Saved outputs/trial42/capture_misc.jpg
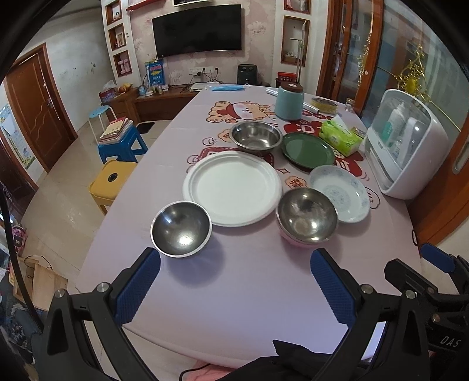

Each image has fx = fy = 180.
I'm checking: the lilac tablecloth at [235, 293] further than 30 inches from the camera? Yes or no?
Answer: no
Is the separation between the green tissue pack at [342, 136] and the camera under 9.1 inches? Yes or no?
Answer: no
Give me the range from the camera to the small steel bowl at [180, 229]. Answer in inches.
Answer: 13.1 inches
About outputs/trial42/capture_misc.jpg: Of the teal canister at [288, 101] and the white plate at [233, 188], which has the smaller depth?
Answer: the white plate
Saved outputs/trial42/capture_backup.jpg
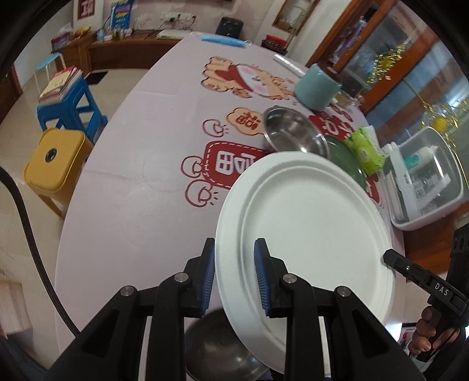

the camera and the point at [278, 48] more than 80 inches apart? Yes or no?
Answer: no
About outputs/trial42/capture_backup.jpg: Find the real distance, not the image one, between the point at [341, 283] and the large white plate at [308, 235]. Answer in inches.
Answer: 2.5 inches
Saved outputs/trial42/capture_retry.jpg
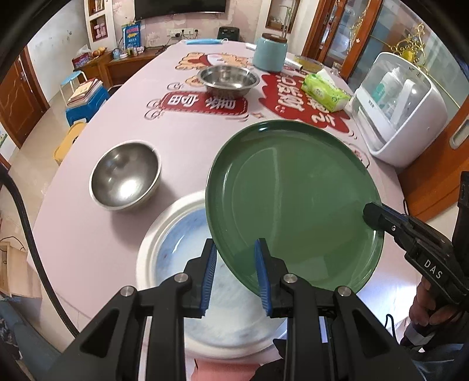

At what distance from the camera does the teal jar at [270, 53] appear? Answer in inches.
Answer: 17.1 inches
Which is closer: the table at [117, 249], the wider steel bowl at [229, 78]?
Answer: the table
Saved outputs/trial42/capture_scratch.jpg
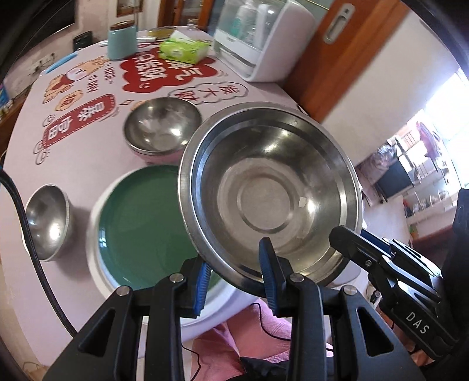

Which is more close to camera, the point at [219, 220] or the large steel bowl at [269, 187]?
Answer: the point at [219, 220]
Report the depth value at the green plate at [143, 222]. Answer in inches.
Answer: 8.0 inches
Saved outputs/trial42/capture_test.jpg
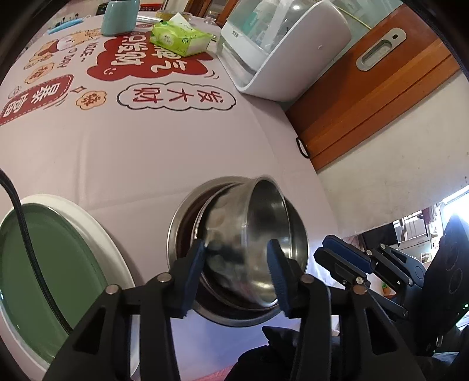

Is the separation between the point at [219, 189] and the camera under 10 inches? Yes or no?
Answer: yes
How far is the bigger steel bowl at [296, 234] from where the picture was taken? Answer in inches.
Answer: 6.8 inches
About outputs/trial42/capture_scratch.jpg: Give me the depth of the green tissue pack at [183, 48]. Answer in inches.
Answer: 14.7 inches
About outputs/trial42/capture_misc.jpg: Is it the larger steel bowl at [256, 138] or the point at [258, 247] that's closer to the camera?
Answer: the point at [258, 247]
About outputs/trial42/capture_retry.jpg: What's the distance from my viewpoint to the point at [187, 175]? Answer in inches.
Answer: 10.9 inches
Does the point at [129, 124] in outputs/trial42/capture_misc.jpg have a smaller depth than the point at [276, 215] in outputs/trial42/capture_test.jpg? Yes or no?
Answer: no
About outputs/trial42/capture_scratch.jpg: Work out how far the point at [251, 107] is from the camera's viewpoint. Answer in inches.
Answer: 5.2 inches
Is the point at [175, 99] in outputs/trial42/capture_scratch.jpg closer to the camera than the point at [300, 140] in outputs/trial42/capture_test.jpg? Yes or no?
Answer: yes
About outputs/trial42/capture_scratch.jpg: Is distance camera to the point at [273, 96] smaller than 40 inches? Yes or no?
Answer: yes
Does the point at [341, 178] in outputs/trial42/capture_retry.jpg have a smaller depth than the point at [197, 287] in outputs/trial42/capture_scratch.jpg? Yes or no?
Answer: no
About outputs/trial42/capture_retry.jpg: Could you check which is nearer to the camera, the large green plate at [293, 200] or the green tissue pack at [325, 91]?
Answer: the large green plate
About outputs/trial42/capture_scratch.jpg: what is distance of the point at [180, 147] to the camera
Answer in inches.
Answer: 8.9 inches
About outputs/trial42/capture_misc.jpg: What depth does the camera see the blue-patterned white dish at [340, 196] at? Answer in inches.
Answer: 15.8 inches
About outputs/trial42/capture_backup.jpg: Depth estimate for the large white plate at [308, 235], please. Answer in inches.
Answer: 6.1 inches
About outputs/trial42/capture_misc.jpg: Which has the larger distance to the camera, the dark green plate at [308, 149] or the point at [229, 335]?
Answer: the dark green plate at [308, 149]
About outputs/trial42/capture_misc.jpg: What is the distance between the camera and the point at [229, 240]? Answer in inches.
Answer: 13.7 inches
